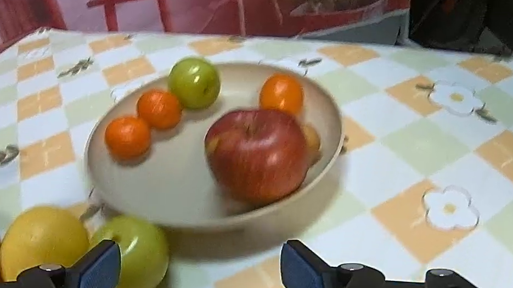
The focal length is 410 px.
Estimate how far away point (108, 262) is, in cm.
11.9
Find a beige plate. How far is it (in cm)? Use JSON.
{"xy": [171, 190], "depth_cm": 29.6}
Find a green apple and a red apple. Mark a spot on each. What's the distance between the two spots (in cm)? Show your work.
Green apple: pixel (144, 246), depth ≈ 21.5 cm
Red apple: pixel (256, 150), depth ≈ 22.8 cm
Offset in the image plane ≈ 8.1 cm
Depth offset = 22.8 - 21.5 = 1.3 cm
Total distance = sqrt(offset in the image plane^2 + depth offset^2) = sqrt(8.1^2 + 1.3^2) = 8.2 cm
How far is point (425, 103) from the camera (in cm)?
32.6
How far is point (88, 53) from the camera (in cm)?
54.0
